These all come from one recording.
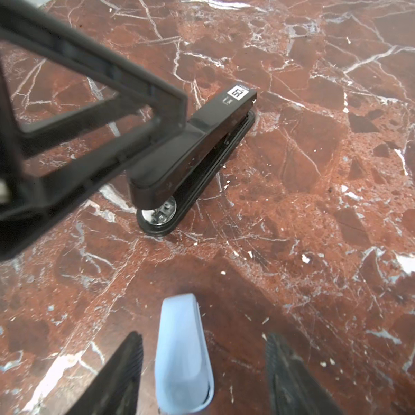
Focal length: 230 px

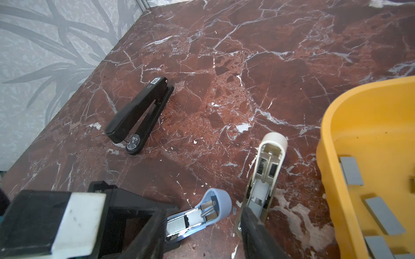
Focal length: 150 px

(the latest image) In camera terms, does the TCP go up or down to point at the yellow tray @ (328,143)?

up

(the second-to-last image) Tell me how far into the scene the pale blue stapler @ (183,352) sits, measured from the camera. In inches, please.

5.2 inches

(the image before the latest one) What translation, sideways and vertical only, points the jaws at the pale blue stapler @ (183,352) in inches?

left 0.3 inches / down 1.6 inches

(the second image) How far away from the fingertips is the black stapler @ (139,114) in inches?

8.3 inches

